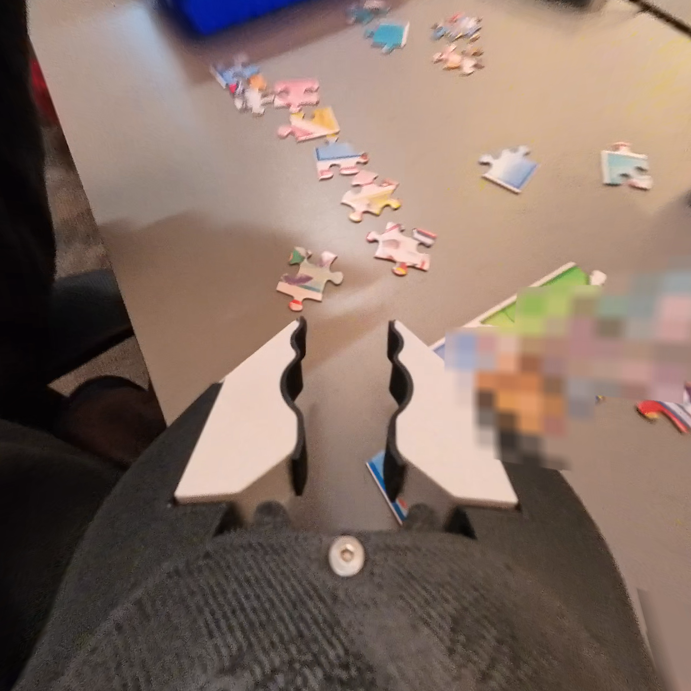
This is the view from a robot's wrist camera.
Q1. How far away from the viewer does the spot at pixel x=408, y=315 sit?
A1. 20.2 centimeters.

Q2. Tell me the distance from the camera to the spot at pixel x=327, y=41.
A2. 31.4 centimeters.

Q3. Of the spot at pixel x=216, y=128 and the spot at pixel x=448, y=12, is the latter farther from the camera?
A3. Yes.

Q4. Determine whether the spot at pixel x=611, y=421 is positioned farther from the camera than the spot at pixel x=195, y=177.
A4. No.

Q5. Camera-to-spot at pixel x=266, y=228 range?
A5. 23.0 centimeters.

